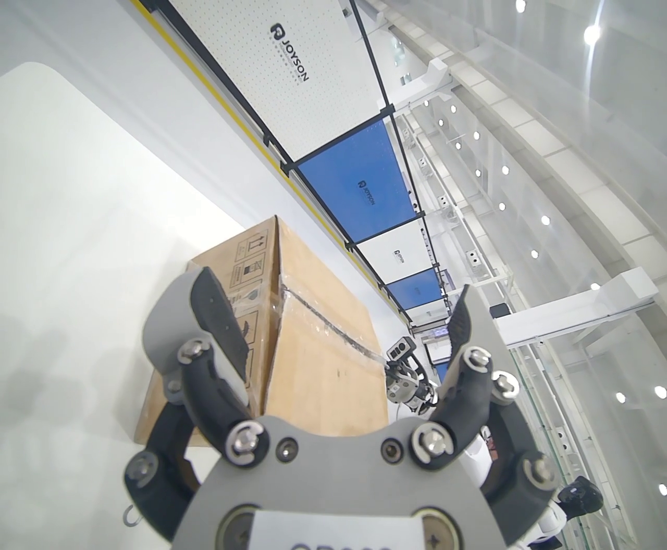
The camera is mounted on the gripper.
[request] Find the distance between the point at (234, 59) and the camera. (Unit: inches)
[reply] ~67.4 inches.
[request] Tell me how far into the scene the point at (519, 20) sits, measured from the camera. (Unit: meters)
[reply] ~3.993 meters.
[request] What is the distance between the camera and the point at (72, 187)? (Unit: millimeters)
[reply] ~255 millimeters.
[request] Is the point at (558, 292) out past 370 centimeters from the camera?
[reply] Yes.
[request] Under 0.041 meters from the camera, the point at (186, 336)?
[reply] No.
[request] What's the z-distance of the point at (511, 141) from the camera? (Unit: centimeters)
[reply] ~516.7 centimeters.
